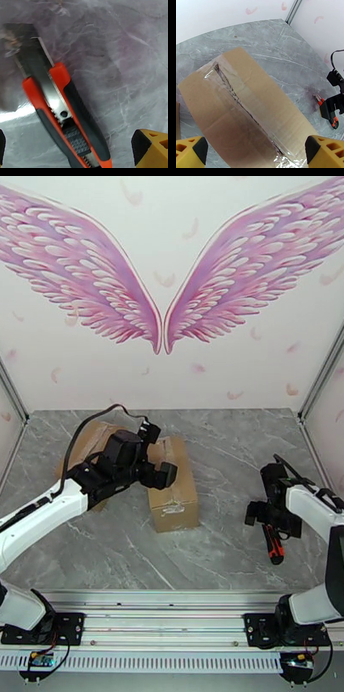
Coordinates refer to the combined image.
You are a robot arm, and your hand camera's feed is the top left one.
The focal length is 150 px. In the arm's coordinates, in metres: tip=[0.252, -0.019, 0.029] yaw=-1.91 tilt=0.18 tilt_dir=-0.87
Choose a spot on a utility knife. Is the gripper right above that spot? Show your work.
Utility knife: pixel (64, 113)
Spot straight below the gripper: (70, 132)
Offset right in the picture: about -0.003 m
Offset up in the picture: about 0.015 m
Picture right, in the arm's axes = (cos(yaw), sin(yaw)) = (cos(-1.91), sin(-1.91)) = (-0.333, -0.943)
Picture up, in the arm's axes = (-sin(yaw), cos(yaw)) = (0.943, -0.333)
Move = offset right * picture right + offset up * picture up = -0.003 * (-0.333, -0.943) + 0.015 * (0.943, -0.333) = (0.015, -0.002) m
Target = tip + move = (0.252, -0.019) + (0.015, -0.002) = (0.267, -0.021) m
Length of the move = sqrt(0.015^2 + (-0.002)^2) = 0.015 m
Lined up (within 0.02 m)? 0.015 < 0.02, so yes
